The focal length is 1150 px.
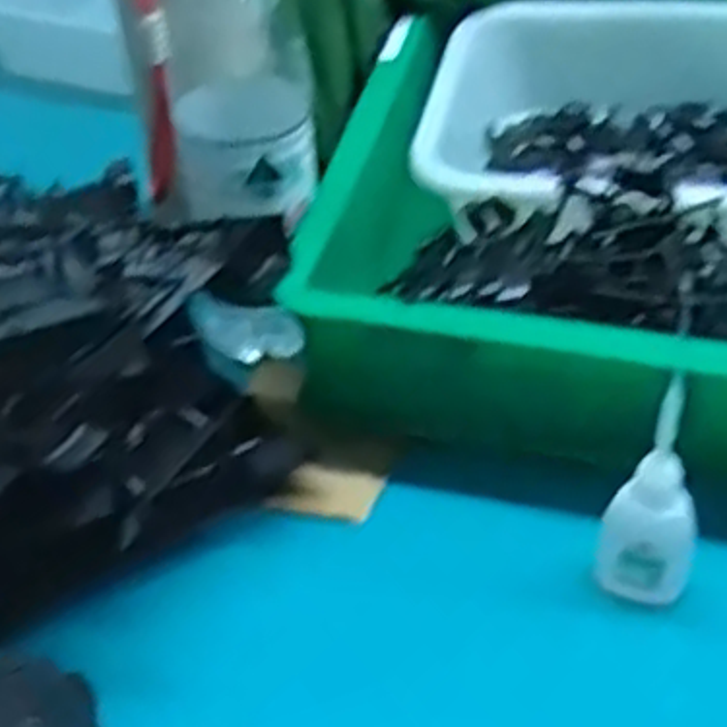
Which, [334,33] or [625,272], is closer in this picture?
[625,272]

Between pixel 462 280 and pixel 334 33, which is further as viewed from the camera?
pixel 334 33

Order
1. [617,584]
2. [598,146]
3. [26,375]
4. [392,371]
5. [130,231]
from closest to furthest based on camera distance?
[26,375], [617,584], [392,371], [130,231], [598,146]

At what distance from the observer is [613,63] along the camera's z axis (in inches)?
27.34

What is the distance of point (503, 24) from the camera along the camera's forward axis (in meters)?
0.670

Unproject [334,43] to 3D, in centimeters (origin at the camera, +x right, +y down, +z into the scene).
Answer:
(-1.6, -17.5, 63.7)

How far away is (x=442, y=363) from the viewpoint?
49.9cm

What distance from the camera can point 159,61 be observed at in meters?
0.525

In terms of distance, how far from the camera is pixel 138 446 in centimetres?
45.4

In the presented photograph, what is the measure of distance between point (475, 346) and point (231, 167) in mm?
135

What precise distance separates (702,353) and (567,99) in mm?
289

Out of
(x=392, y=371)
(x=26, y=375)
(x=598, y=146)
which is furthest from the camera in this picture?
(x=598, y=146)

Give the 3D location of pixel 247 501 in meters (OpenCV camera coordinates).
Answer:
(-0.051, 0.060, 0.501)

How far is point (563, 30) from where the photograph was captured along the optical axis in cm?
68.1

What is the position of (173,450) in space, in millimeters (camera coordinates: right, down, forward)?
(-76, 35, 458)

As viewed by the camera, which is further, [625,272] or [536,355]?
[625,272]

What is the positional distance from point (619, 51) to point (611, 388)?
0.967 ft

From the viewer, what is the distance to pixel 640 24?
68.6 cm

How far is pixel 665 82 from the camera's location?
691 mm

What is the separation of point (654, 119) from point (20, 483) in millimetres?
444

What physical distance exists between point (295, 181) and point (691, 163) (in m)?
0.249

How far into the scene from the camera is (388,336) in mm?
490
